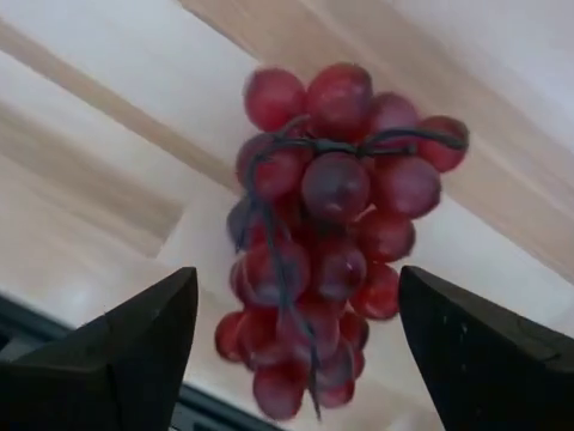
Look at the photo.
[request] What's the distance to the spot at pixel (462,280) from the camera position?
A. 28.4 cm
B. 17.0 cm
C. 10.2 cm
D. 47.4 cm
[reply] B
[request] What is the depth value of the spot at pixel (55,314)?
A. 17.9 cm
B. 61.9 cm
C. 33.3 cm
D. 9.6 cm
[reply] A
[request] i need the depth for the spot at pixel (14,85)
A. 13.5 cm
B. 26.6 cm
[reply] A
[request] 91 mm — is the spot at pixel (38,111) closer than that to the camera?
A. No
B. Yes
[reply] A
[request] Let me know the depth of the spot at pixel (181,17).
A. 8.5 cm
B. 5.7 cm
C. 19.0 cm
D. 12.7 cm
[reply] D
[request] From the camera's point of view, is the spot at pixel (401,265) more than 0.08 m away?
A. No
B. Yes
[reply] B
